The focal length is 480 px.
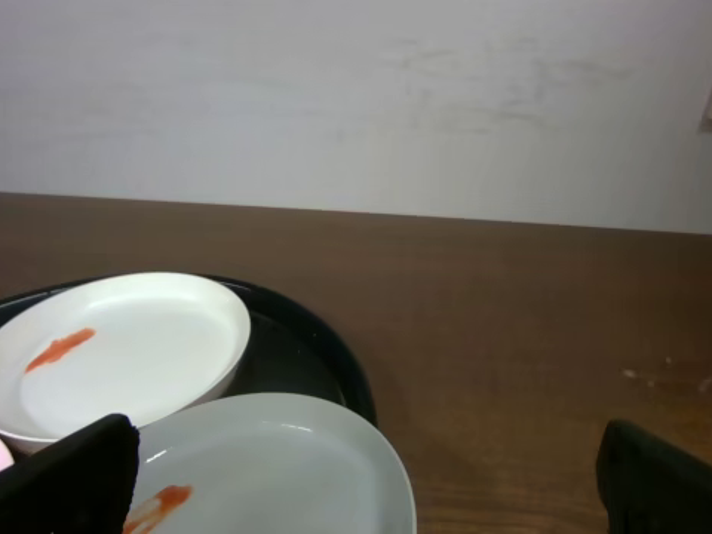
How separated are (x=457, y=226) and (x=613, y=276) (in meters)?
0.188

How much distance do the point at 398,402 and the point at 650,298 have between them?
0.294 m

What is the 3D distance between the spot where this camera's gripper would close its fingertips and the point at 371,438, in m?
0.174

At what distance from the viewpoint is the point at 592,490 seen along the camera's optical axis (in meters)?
0.280

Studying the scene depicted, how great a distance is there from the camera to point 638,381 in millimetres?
361

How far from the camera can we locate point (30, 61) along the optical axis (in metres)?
0.571

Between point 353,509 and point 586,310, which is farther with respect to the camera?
point 586,310

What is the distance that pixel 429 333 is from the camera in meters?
0.412

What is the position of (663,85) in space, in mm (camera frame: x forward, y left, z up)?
(533, -349, 206)

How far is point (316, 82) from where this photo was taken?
0.561 meters

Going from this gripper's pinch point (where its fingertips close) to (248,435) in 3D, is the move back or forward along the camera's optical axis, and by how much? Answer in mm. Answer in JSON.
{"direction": "forward", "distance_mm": 196}

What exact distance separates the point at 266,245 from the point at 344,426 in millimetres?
308

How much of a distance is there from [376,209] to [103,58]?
370mm

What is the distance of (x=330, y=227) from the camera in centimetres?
59.1

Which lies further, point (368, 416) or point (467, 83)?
point (467, 83)

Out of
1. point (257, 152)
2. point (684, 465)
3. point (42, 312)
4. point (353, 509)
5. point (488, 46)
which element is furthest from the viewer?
point (257, 152)

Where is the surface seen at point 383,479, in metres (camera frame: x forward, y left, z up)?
(0.243, -0.014, -0.108)

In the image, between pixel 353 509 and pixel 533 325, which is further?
pixel 533 325

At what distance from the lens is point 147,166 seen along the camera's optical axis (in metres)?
0.624

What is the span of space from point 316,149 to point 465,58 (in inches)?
7.96

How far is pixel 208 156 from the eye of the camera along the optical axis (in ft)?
2.007

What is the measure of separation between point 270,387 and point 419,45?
406mm

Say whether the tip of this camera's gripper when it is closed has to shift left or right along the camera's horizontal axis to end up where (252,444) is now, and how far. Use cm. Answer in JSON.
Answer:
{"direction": "left", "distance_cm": 6.3}

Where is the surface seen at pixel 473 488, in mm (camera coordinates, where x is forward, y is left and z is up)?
(280, -69, -130)

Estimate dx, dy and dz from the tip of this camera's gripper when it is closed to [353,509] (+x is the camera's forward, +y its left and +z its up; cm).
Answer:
(14.9, 0.3, -8.8)

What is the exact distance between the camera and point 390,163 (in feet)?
1.965

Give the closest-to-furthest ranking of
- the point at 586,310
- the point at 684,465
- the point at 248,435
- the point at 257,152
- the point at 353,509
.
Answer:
the point at 684,465 → the point at 353,509 → the point at 248,435 → the point at 586,310 → the point at 257,152
